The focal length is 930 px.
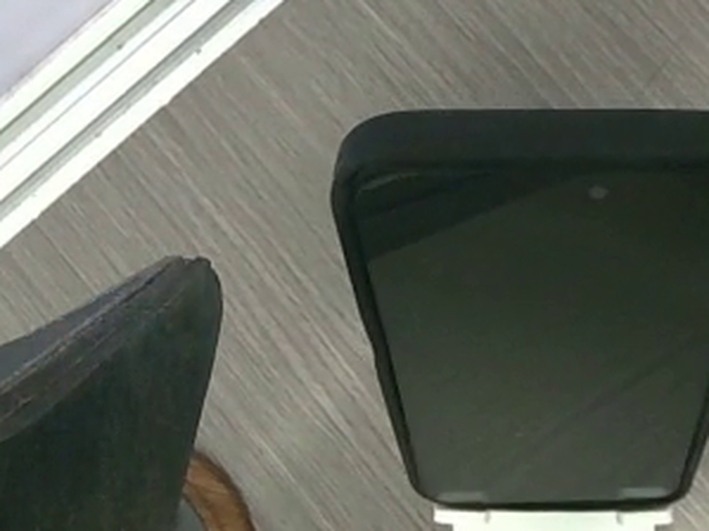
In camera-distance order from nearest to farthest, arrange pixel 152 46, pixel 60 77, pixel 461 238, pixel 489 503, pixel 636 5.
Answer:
pixel 461 238 → pixel 489 503 → pixel 636 5 → pixel 152 46 → pixel 60 77

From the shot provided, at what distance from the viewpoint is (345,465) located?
33.0 centimetres

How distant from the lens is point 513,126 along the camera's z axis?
0.144 metres

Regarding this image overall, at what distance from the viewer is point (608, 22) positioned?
12.53 inches

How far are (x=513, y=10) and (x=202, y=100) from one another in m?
0.119

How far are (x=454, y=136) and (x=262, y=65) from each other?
21.4cm

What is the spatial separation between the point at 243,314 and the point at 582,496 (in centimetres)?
14.4

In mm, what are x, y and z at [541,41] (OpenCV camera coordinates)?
(67, -80, 323)

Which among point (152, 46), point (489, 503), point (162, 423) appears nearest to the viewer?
point (162, 423)

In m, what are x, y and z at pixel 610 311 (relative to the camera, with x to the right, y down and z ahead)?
(0.048, 0.009, 0.173)

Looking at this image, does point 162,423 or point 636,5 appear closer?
point 162,423

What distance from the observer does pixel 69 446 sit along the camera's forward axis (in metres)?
0.107

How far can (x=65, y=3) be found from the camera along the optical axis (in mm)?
392

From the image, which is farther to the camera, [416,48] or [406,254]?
[416,48]

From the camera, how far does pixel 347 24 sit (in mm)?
340

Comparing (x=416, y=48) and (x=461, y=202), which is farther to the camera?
(x=416, y=48)

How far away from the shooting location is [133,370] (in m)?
0.123

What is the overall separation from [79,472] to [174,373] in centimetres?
2.9

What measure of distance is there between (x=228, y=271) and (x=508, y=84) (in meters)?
0.120

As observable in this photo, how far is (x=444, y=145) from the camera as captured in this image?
14.6cm

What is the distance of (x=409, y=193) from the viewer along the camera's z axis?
0.152 m

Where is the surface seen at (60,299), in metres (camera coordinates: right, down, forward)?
(-0.104, 0.011, 0.358)

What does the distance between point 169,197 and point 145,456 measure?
23.2 cm
